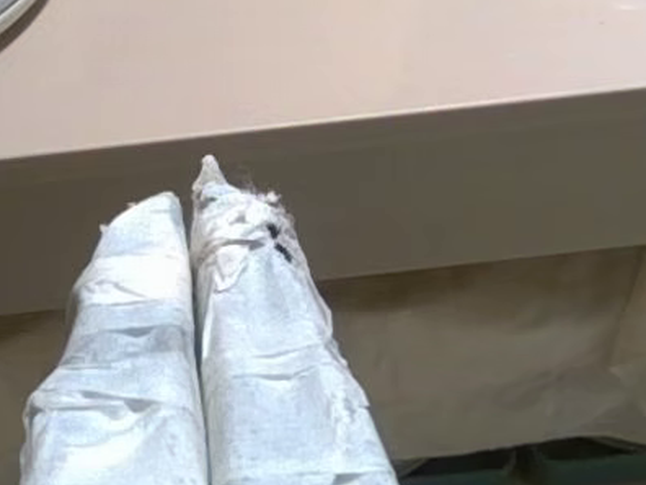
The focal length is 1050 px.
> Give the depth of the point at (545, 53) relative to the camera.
In camera coordinates, the point at (545, 53) has a depth of 45.0 cm.
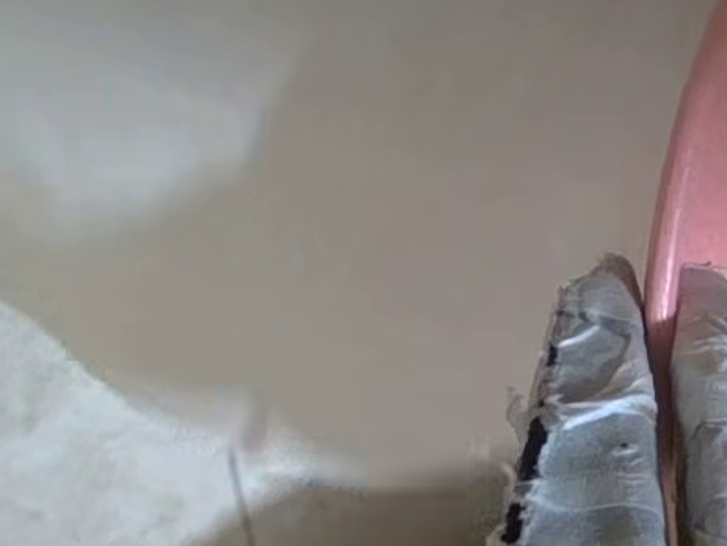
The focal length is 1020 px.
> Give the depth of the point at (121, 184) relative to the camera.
In camera coordinates, the point at (121, 184) has a depth of 65.1 cm.
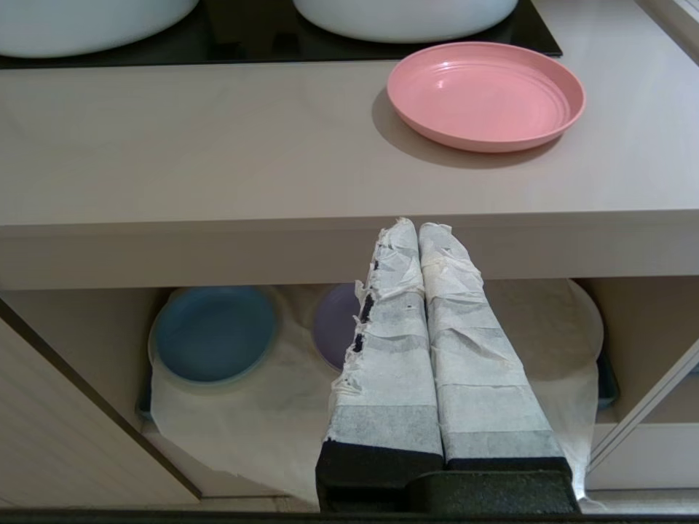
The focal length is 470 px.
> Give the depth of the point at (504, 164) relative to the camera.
In camera coordinates, the point at (504, 164) has a depth of 43.5 cm.
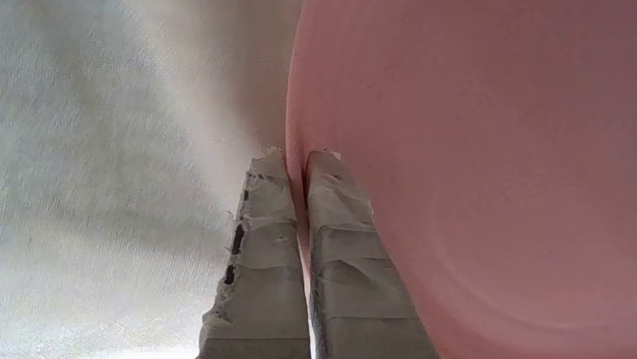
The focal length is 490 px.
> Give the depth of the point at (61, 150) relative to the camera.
In camera coordinates, the point at (61, 150) has a depth of 14.8 cm.
